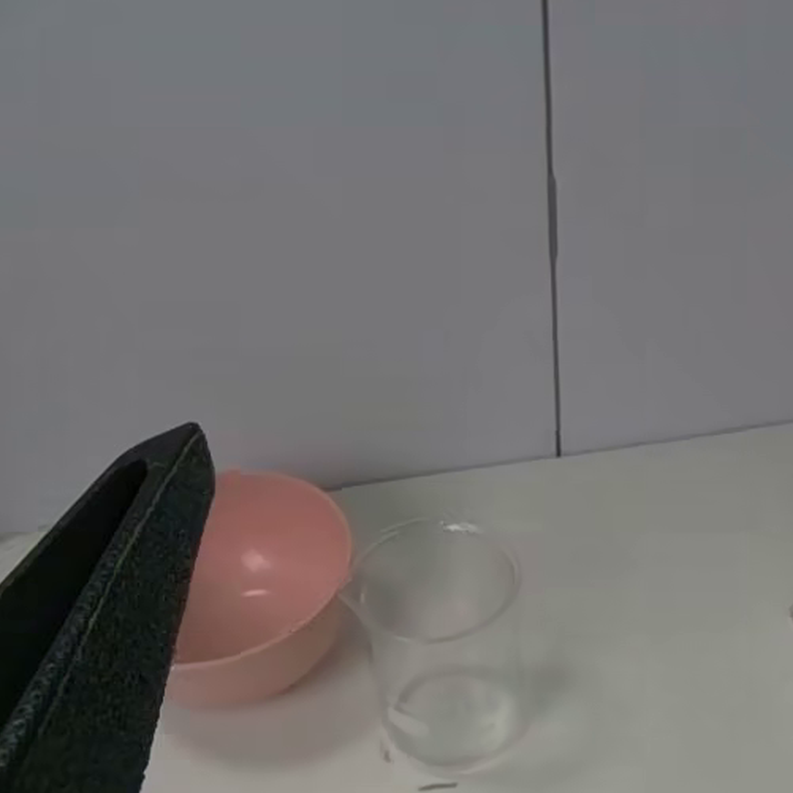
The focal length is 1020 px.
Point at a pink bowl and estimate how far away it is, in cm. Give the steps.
Location: (266, 554)
Opposite edges: (241, 702), (294, 479)
Apparent span = sqrt((294 - 241)^2 + (702 - 479)^2) = 229 px
Actual span ≈ 13.0 cm
Depth = focal length * actual span / apparent span = 1020 * 13.0 / 229 = 57.9 cm
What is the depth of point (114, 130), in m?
0.515
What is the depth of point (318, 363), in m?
0.632
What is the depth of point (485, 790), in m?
0.506
